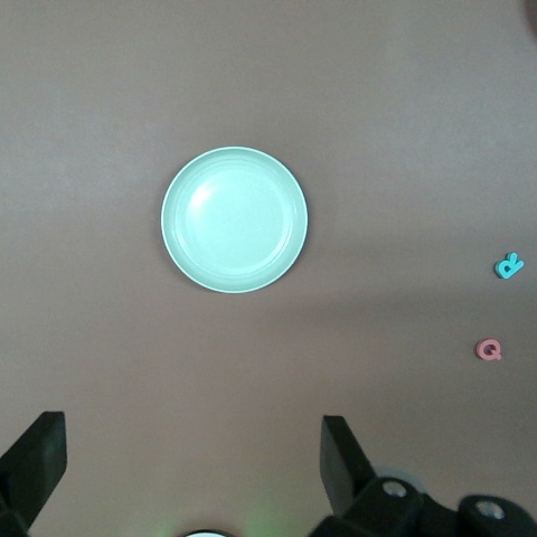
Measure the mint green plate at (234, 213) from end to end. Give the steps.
Physical size ≈ 20.0 cm
Endpoints: (161, 219), (307, 219)
Size in the image = 307 - 161 = 146 px
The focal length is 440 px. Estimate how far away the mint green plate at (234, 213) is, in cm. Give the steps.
Distance = focal length × physical size / size in the image = 440 × 20.0 / 146 = 60.3 cm
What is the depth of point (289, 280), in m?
0.63
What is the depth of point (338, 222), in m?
0.62
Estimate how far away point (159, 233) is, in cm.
62.2
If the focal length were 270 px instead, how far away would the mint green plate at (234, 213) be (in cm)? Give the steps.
Distance = focal length × physical size / size in the image = 270 × 20.0 / 146 = 37.0 cm
